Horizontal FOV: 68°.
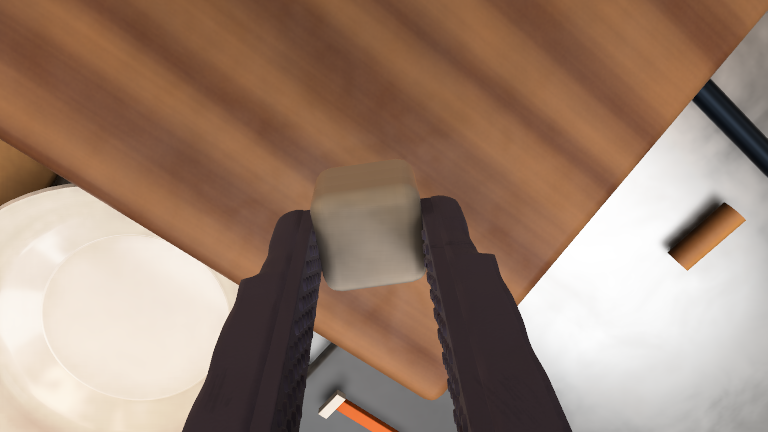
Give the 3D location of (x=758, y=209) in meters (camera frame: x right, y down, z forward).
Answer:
(0.263, -0.005, 0.400)

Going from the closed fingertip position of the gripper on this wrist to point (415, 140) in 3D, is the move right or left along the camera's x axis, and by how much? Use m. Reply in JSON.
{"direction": "right", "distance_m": 0.022}

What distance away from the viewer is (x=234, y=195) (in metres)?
0.314

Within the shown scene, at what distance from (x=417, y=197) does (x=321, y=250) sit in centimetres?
3.0

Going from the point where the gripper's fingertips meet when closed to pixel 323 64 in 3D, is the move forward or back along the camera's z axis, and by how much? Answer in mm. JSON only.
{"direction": "forward", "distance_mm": 132}

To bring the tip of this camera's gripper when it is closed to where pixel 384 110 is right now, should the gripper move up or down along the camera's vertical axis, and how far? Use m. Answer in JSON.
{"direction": "up", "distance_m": 0.061}

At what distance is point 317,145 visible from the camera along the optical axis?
31.1 centimetres

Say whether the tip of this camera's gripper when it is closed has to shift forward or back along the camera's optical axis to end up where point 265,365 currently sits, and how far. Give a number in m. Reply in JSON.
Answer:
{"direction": "back", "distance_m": 0.067}

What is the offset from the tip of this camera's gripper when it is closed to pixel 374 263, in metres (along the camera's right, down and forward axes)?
(0.001, 0.009, -0.012)

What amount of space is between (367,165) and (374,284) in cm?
3.5

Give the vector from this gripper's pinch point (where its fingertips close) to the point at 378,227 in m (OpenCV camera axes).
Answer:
(0.003, -0.001, -0.017)

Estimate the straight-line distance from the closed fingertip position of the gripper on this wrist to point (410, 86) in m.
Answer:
0.159

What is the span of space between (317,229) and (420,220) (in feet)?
0.091

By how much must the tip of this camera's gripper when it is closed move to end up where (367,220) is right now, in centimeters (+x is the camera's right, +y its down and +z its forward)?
(0.0, -0.3, -1.8)

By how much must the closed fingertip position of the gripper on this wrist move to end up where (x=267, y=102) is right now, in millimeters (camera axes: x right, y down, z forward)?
(-58, -64, 134)

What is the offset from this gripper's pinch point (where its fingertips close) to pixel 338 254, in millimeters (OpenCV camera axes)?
(-8, 7, -14)

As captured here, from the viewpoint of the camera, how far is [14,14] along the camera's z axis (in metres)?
0.278

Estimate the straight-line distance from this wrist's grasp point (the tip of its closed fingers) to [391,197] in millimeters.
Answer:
22

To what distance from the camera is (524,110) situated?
318 millimetres

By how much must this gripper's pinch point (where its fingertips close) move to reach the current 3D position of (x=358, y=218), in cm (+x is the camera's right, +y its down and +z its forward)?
(-0.3, -0.3, -1.8)
